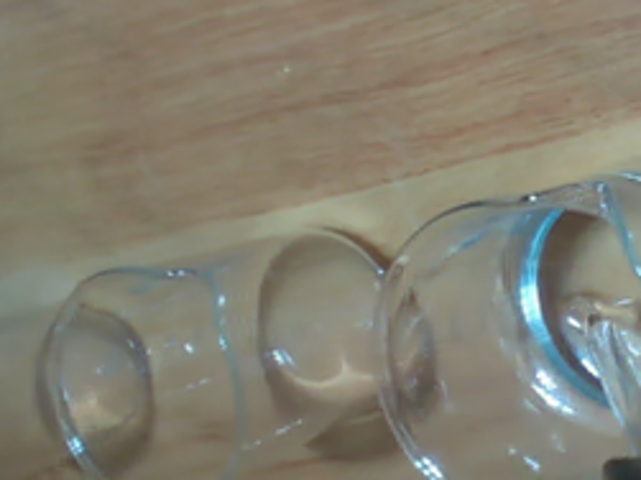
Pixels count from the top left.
Which one is farther, camera-wise: the surface at (366, 113) or the surface at (57, 236)?

The surface at (57, 236)

Checking: how far is the surface at (164, 146) from my camera right now?

About 487 millimeters

What's the distance from my viewpoint to the surface at (151, 246)?

About 501 millimeters

the camera and the surface at (300, 103) less than 900 millimeters apart?

Yes

So how far away from us is the surface at (88, 325) in this picture?

About 530 millimeters

I need the actual distance from the surface at (151, 246) to the surface at (57, 236), not the on-screen one.

About 55 millimeters

Report the depth value at the surface at (358, 213).

About 436 millimeters

How far do you reckon the surface at (358, 213) is from the surface at (300, 103)?

About 48 millimeters

